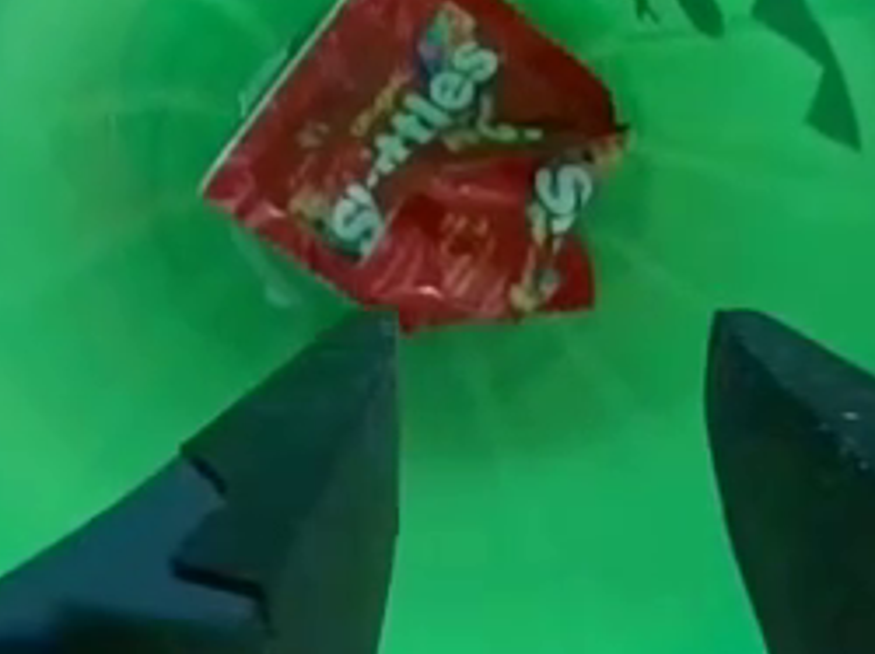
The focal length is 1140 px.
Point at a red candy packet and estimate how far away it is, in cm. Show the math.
Pixel: (418, 162)
Endpoints: (299, 55), (593, 275)
Span in pixels = √((593 − 299)² + (275 − 55)²) = 367 px
Real span ≈ 8.5 cm
Depth = focal length × real span / span in pixels = 1140 × 8.5 / 367 = 26.4 cm
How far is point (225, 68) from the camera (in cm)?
25.9
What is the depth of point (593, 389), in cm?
24.0
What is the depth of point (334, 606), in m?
0.070
